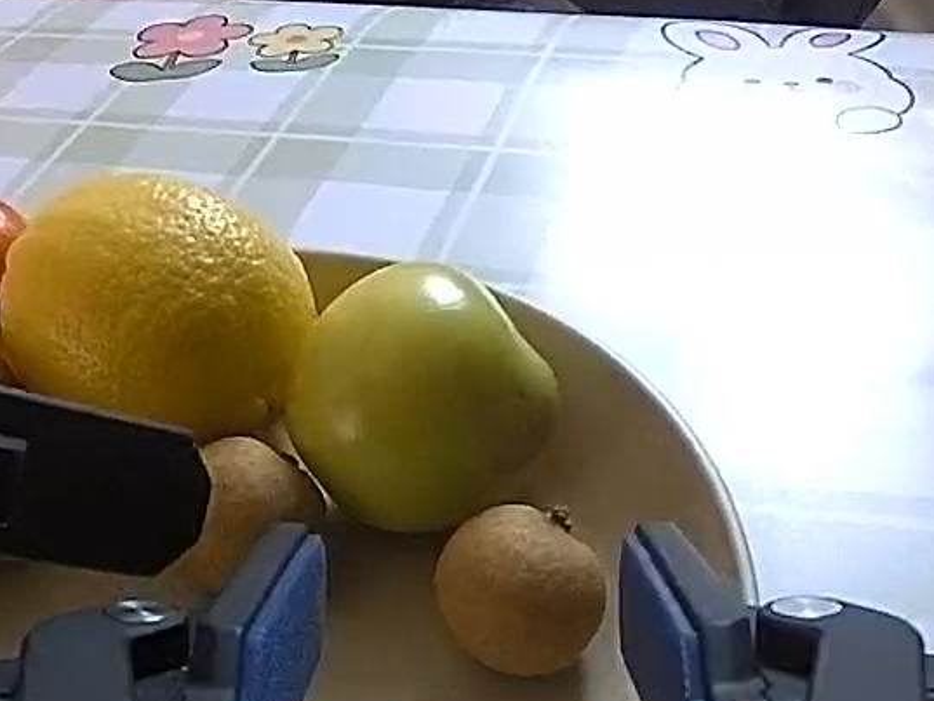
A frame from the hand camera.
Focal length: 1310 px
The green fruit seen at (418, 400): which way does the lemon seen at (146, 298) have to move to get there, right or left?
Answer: Right
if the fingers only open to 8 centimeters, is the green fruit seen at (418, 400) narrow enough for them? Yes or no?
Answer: Yes
